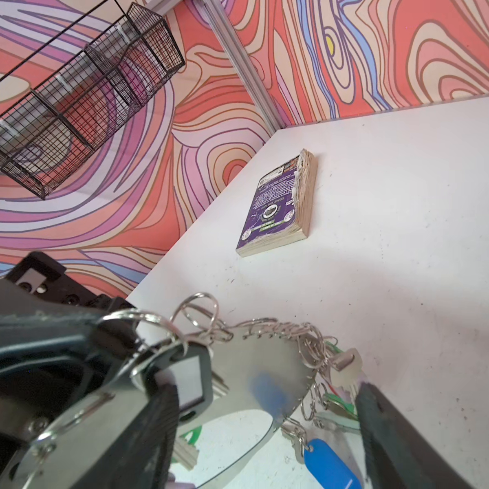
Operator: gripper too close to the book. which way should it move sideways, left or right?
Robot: left
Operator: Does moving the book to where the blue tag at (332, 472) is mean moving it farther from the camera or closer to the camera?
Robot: closer
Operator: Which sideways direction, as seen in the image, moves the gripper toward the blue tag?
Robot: right
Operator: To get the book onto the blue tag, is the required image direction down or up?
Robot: down
